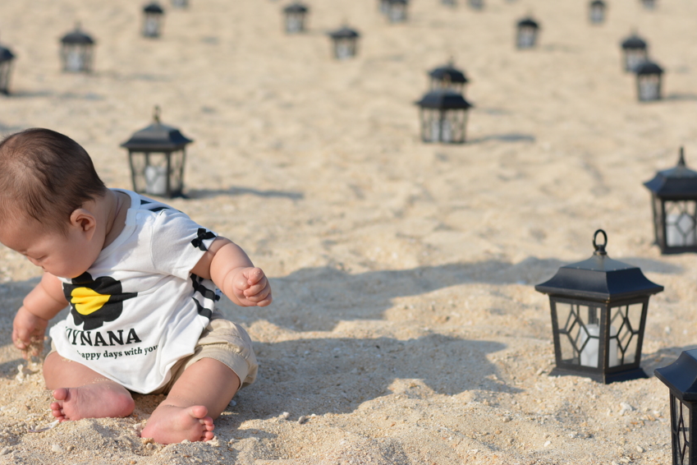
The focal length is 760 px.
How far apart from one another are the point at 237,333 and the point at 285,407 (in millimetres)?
292

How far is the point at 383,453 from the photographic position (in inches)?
82.0

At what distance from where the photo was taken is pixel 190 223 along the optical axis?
2.34 m

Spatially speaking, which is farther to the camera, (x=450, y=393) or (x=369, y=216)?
(x=369, y=216)

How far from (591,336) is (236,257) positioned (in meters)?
1.27

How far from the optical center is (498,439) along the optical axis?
222 cm

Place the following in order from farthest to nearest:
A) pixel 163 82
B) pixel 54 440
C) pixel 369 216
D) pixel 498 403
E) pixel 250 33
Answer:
1. pixel 250 33
2. pixel 163 82
3. pixel 369 216
4. pixel 498 403
5. pixel 54 440

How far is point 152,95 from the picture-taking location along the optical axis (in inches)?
297

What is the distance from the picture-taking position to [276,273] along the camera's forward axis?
3.64 m

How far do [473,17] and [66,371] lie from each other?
12879mm

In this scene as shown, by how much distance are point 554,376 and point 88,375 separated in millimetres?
1572

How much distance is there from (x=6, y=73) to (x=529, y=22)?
6879 millimetres

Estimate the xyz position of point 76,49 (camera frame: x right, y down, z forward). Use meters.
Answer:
(-3.00, -2.02, 8.34)

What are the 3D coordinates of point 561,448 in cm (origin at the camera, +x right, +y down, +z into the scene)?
(62, 62, 218)

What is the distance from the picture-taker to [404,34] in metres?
11.8

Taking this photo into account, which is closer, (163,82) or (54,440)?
(54,440)

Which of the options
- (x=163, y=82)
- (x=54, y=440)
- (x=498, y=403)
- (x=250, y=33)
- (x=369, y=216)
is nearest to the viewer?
(x=54, y=440)

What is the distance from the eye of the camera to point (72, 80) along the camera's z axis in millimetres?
8031

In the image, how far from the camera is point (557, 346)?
268 cm

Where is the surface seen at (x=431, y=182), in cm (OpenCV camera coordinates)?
(58, -35, 528)

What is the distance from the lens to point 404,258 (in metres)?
3.88

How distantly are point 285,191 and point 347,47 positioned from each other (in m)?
5.28

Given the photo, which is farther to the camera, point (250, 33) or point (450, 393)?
point (250, 33)
